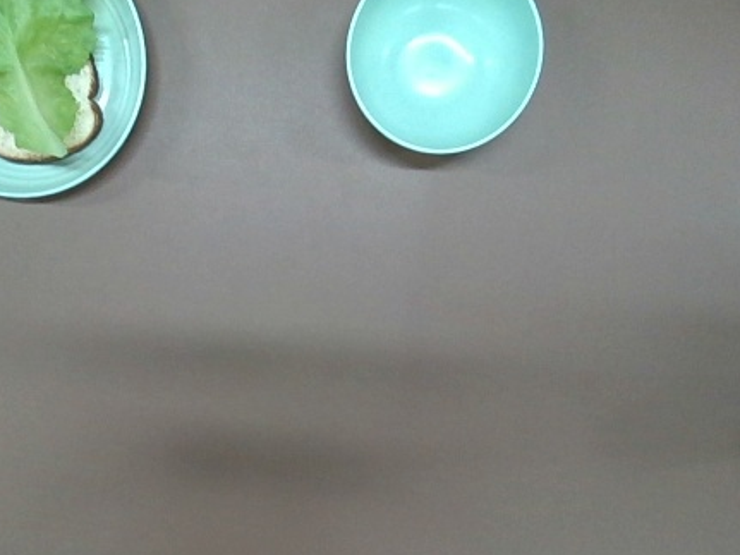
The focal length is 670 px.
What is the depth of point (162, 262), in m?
0.543
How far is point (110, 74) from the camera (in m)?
0.508
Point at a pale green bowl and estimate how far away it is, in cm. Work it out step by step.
Pixel: (443, 36)
Edge pixels: (347, 50), (543, 50)
Apparent size = 543 - 347 = 196 px
Real size: about 13.5 cm
Depth = focal length * real size / apparent size = 670 * 13.5 / 196 = 46.1 cm
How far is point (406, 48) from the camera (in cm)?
49.6
